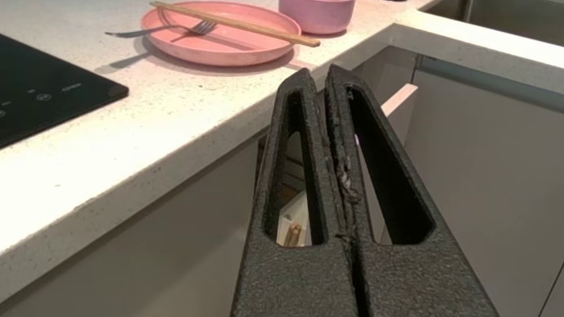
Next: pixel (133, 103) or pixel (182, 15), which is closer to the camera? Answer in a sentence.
Between pixel (182, 15) and pixel (133, 103), the nearer to the camera turns out to be pixel (133, 103).
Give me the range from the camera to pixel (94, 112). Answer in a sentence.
Pixel (94, 112) has a depth from the camera of 0.472 m.
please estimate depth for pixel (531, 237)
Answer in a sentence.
From the lens, pixel (531, 237) is about 0.887 m away.
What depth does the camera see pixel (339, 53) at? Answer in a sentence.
Pixel (339, 53) has a depth from the camera of 0.689 m.
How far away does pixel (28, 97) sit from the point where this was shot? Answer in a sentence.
From the viewpoint of this photo, pixel (28, 97) is 0.474 m away.
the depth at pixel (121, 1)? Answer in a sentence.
From the viewpoint of this photo, pixel (121, 1) is 0.777 m away.
